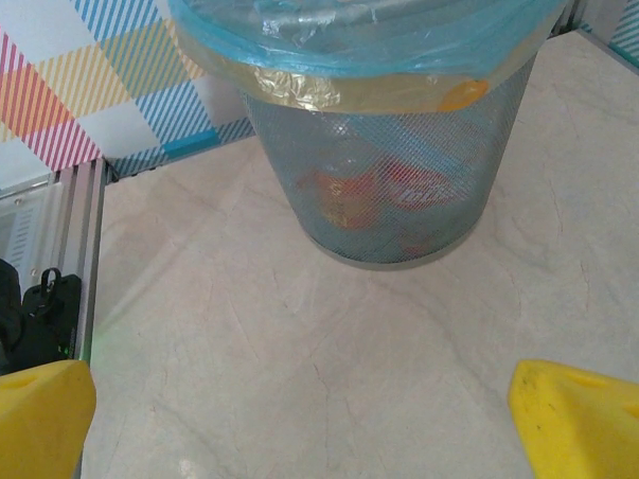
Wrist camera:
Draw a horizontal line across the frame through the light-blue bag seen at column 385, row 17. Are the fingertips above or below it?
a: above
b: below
b

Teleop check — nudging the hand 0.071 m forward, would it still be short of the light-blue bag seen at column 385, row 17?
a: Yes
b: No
a

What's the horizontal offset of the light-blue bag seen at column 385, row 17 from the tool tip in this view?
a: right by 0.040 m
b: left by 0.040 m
a

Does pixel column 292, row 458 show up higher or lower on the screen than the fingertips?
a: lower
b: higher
a

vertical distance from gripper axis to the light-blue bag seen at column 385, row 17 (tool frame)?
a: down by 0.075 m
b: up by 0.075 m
b

